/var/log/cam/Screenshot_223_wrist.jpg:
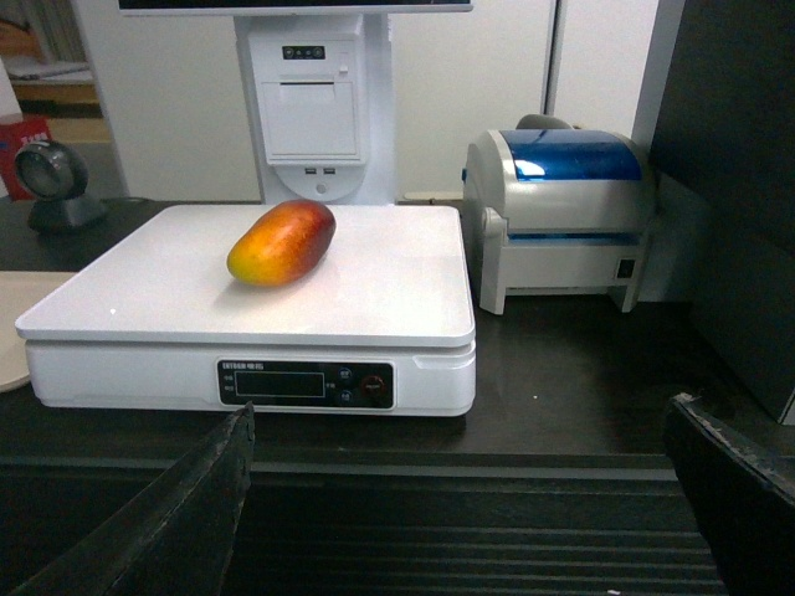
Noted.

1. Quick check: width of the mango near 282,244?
59 mm
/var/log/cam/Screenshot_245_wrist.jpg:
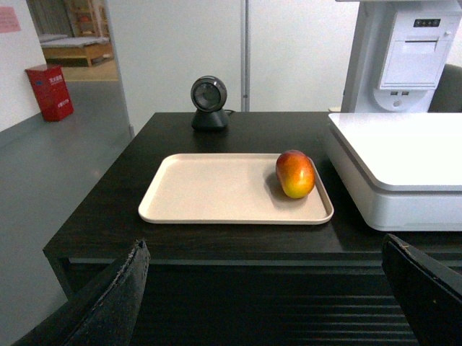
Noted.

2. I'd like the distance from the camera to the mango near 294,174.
463 mm
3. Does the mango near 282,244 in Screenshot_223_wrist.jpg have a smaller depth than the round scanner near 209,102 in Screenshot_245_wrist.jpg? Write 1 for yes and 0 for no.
1
